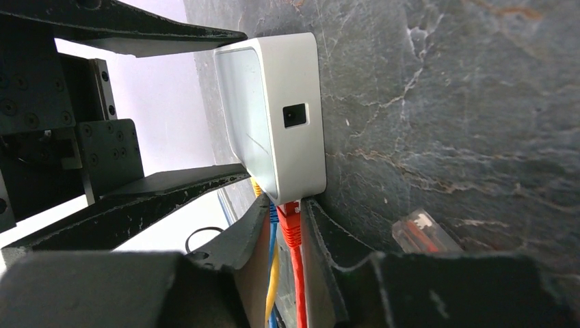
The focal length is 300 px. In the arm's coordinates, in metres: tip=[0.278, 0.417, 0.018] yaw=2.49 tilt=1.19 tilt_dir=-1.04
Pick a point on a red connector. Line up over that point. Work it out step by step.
Red connector: pixel (288, 210)
Where the gripper would land: (286, 198)
Error right in the image ≈ 0.008 m
Error up in the image ≈ -0.001 m
Image right, in the arm's axes = (cos(yaw), sin(yaw)) = (cos(2.49), sin(2.49)) = (-0.795, 0.606)
Image up, in the arm's axes = (-sin(yaw), cos(yaw)) = (-0.606, -0.795)
Move = error right × image right + error up × image up = 0.008 × (-0.795, 0.606) + (-0.001) × (-0.606, -0.795) = (-0.006, 0.006) m
Goal = tip + move = (0.278, 0.417) + (-0.006, 0.006) = (0.272, 0.423) m
Distance to move = √((-0.006)² + 0.006²) = 0.008 m
Lined up to begin with (within 0.02 m)? 0.008 < 0.02, so yes
